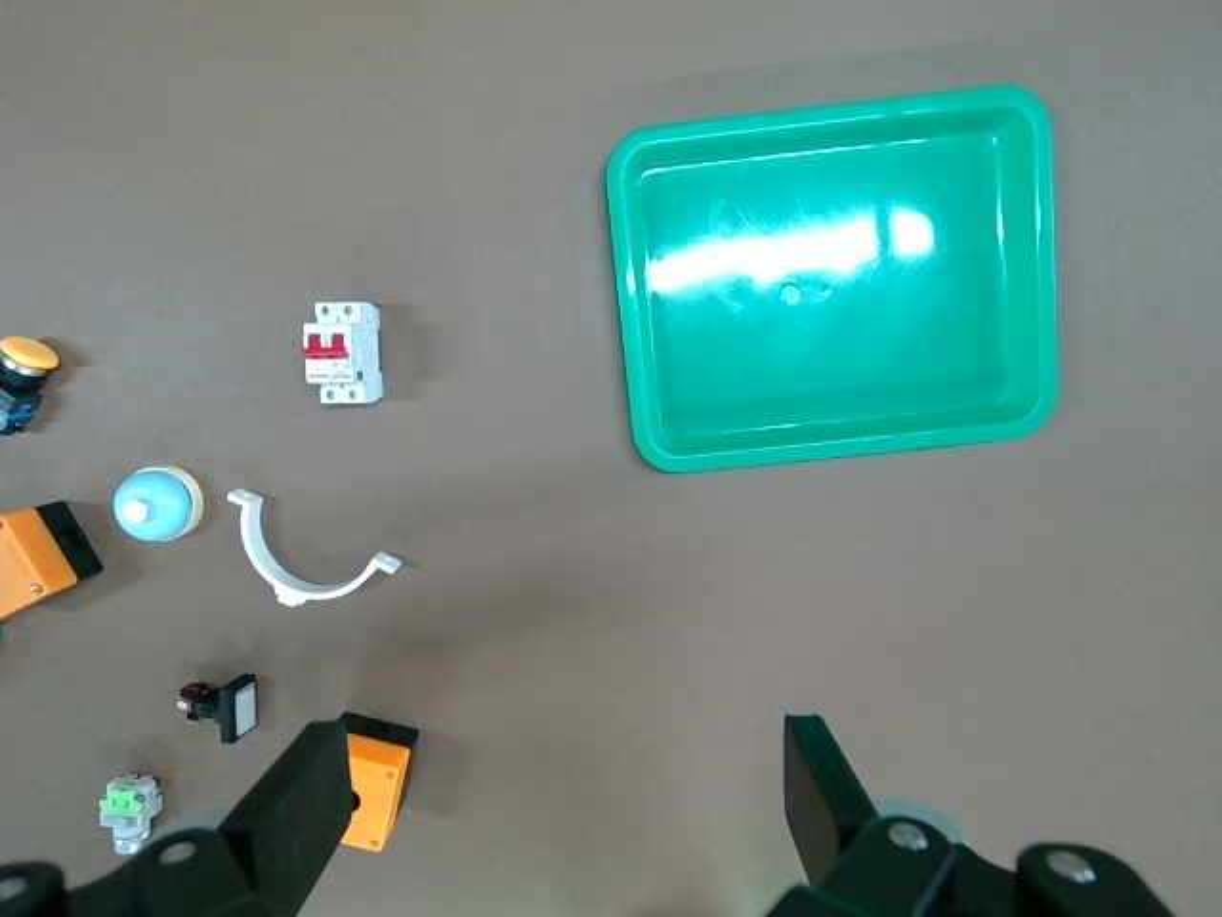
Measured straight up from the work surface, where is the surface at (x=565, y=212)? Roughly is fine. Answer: It's 0cm up.
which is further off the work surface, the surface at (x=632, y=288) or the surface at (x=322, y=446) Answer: The surface at (x=632, y=288) is higher.
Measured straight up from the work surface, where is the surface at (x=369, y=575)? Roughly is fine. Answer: Its height is 2cm.
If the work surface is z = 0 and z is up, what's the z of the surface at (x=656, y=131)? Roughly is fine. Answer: Its height is 2cm.
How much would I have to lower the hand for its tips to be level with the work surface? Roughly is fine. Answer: The tips are 46cm up.
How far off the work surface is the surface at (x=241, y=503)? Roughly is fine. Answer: Its height is 2cm.
